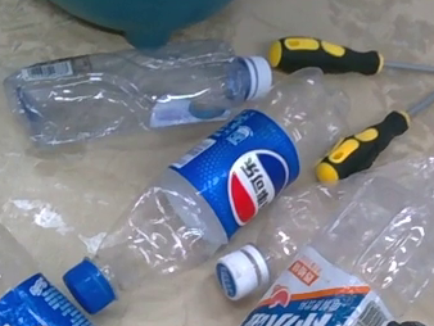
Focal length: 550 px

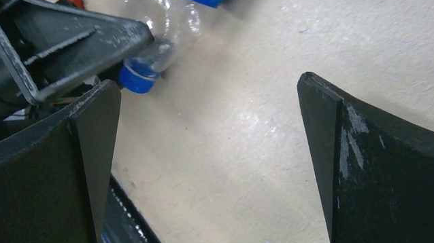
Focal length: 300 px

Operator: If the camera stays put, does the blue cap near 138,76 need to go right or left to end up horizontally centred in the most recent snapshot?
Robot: right
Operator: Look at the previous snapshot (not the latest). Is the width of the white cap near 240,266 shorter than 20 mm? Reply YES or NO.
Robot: NO
